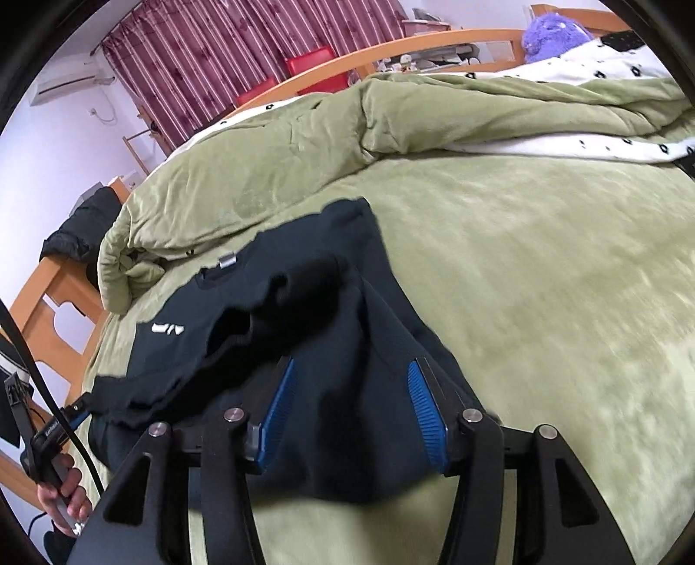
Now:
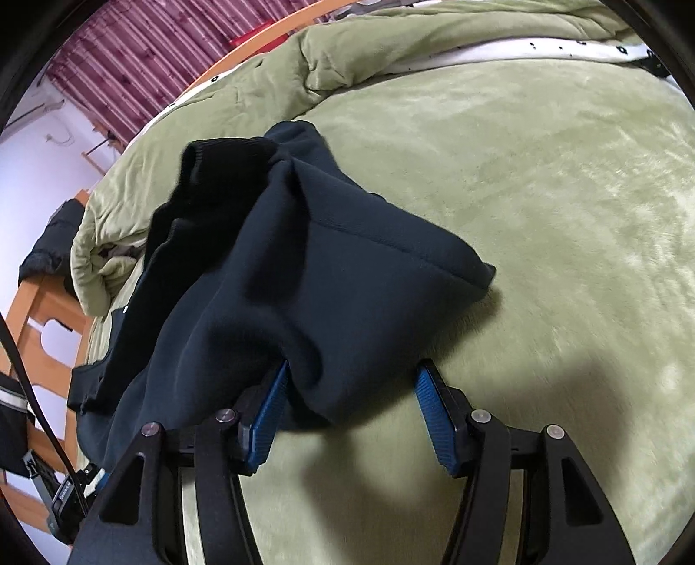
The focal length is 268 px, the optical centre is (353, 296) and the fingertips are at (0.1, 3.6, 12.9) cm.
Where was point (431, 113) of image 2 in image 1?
[482, 224]
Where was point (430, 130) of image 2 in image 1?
[477, 247]
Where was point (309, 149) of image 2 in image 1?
[365, 239]
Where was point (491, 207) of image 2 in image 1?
[513, 354]
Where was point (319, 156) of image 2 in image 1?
[374, 251]
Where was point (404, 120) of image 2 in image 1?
[456, 225]
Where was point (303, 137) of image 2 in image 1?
[360, 223]
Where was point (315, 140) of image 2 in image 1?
[371, 229]
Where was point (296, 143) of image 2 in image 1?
[354, 232]
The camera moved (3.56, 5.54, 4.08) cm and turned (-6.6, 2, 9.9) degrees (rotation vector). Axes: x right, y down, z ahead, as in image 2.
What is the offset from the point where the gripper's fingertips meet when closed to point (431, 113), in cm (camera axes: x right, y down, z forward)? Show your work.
In image 1: (482, 224)
Lens distortion: too large to triangulate
Depth by eye ≈ 22.1 cm
Right of the camera ≈ 8.1 cm
Down from the camera ≈ -18.9 cm
From the fingertips = (right, down, depth) - fingertips = (8.1, -18.9, 22.1) - (0.1, 3.6, 12.9) = (8.0, -22.5, 9.2) cm
Between the fingers? no
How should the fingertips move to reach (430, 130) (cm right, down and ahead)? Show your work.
In image 1: (477, 247)
Lens distortion: too large to triangulate
Depth by eye ≈ 20.7 cm
Right of the camera ≈ 7.1 cm
Down from the camera ≈ -15.4 cm
From the fingertips = (right, down, depth) - fingertips = (7.1, -15.4, 20.7) - (0.1, 3.6, 12.9) = (7.0, -19.0, 7.8) cm
Between the fingers? no
